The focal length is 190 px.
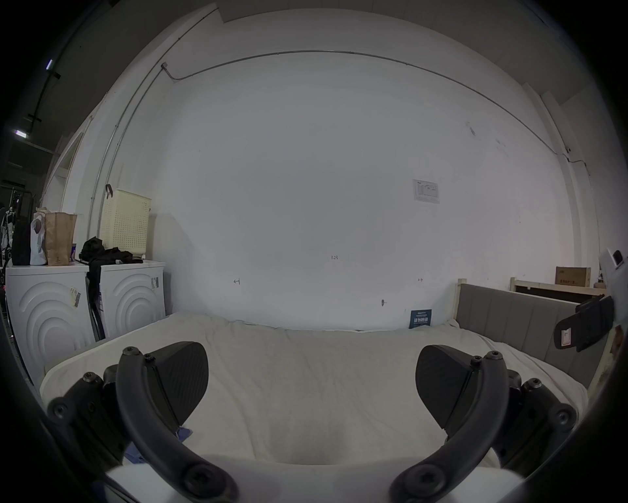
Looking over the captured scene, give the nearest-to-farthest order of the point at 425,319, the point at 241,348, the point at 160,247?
the point at 241,348, the point at 425,319, the point at 160,247

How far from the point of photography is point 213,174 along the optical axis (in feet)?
3.99

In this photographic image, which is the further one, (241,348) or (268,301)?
(268,301)

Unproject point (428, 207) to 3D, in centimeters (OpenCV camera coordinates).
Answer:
(81.9, -32.1, 115.1)

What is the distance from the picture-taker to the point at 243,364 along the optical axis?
620 mm

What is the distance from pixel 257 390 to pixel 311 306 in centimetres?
70.5

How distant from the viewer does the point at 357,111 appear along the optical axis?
118.3 cm

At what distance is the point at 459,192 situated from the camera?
113.7cm

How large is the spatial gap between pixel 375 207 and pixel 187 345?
124.1 cm

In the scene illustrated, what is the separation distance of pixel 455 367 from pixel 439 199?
146.5 cm

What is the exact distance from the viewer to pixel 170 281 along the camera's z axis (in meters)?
1.21

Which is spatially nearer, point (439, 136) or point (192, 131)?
point (439, 136)

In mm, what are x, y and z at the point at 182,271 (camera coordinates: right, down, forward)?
(-1023, 145, 1207)

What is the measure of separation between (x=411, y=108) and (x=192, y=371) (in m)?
1.92

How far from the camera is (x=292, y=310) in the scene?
116.0 centimetres

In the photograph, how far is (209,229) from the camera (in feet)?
3.96

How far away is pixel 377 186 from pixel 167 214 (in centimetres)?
166.5

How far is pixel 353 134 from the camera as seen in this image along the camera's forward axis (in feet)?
3.88

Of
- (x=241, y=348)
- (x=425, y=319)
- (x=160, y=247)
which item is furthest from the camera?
(x=160, y=247)

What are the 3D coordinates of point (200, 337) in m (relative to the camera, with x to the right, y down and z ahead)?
(-0.570, 0.428, 0.766)

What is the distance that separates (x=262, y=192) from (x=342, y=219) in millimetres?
573

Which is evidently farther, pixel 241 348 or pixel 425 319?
pixel 425 319

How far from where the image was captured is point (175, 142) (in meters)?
1.25
